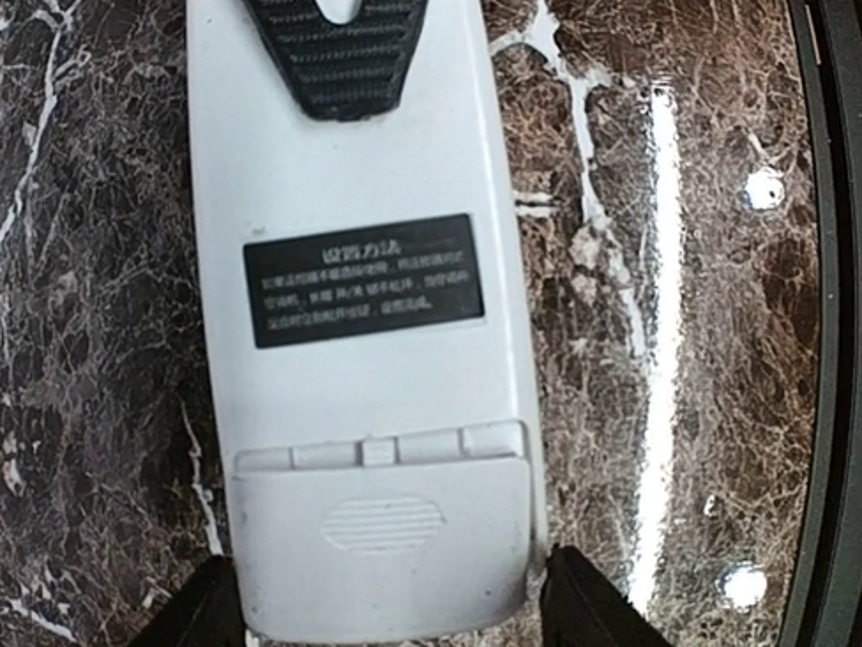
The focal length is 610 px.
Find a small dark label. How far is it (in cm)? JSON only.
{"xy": [393, 276], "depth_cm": 9.4}
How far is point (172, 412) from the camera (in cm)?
21.8
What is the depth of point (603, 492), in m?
0.193
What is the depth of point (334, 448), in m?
0.092
